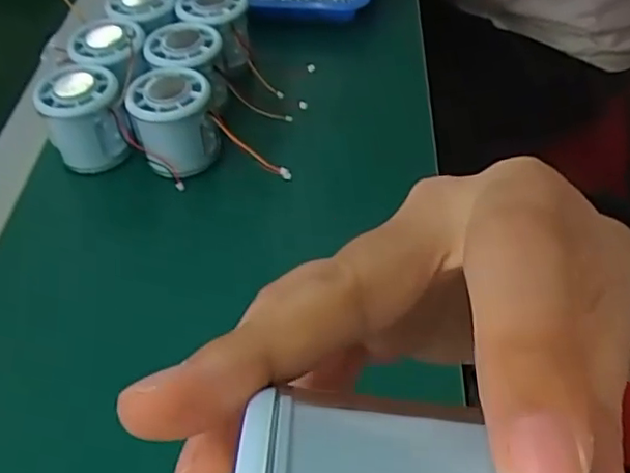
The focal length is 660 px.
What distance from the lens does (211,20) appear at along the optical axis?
51.9 centimetres

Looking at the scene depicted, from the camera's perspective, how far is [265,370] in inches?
4.76

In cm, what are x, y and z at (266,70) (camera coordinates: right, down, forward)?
(-3.9, -13.5, 53.4)

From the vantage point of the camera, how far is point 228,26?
52.2 cm

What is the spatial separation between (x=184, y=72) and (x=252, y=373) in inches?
15.04

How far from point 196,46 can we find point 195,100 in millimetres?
66

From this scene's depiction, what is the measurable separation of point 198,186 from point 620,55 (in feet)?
1.88

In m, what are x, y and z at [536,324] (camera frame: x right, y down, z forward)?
(0.035, 0.014, 0.104)

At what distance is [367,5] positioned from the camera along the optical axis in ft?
1.92

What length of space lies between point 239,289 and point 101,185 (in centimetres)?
13.0

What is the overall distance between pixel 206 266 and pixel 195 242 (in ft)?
0.07

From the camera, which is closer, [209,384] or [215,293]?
[209,384]

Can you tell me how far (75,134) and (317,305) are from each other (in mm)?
381

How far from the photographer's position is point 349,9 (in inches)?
23.00

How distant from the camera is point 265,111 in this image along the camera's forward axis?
1.658ft

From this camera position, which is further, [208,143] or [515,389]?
[208,143]

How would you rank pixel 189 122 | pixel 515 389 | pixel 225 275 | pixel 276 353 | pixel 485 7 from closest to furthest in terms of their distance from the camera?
pixel 515 389 → pixel 276 353 → pixel 189 122 → pixel 225 275 → pixel 485 7

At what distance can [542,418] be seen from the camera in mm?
99

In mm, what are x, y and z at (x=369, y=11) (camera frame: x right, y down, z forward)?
(49, -202, 590)

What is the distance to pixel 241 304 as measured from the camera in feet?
1.66

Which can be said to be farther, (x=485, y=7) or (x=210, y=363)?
(x=485, y=7)

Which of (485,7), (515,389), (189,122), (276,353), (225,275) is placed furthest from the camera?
(485,7)

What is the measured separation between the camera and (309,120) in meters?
0.51
